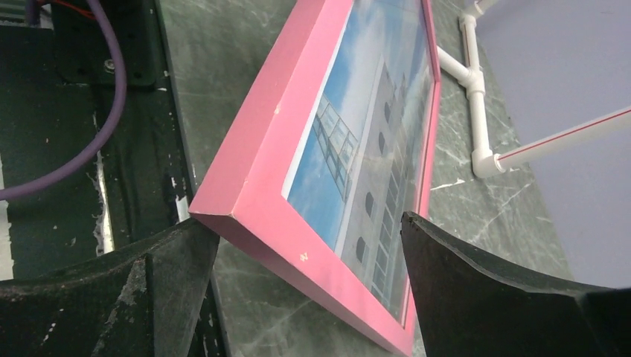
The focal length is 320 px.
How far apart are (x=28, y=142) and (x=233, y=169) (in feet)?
0.70

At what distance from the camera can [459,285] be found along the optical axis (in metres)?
0.09

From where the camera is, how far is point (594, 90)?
0.61 metres

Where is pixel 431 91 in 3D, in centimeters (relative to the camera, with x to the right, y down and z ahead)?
(17.5, -13.7, 51.3)

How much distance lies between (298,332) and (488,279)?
0.27 meters

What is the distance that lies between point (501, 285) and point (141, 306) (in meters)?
0.09

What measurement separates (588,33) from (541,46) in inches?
3.07

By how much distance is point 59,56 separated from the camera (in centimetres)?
25.6

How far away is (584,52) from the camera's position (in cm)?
61.2

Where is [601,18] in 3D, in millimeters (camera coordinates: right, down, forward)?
(515, -292, 587)

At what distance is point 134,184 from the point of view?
0.27 meters

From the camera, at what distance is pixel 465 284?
81mm

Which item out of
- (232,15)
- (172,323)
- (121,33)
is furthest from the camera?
(232,15)

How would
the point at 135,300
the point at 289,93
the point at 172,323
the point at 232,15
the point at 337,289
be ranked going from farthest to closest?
the point at 232,15
the point at 337,289
the point at 289,93
the point at 172,323
the point at 135,300

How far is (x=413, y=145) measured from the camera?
39.0 centimetres

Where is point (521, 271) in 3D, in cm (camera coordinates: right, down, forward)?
(5.0, 2.4, 8.0)

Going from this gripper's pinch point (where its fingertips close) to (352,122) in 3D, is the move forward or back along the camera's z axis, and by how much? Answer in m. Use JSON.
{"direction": "forward", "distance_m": 0.067}

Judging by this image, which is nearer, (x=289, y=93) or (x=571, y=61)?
(x=289, y=93)

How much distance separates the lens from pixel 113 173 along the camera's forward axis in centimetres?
25.9

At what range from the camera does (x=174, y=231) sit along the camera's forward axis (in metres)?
0.11

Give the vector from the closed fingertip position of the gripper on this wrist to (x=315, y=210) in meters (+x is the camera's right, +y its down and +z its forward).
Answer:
(0.003, -0.002, 0.013)

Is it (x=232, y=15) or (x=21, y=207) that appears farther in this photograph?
(x=232, y=15)

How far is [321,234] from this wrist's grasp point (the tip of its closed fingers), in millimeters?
22

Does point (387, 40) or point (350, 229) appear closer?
point (350, 229)

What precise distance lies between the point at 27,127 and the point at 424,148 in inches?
16.65

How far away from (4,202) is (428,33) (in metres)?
0.53

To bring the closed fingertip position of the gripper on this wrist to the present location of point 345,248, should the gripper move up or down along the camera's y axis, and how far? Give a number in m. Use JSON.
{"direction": "down", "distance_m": 0.025}
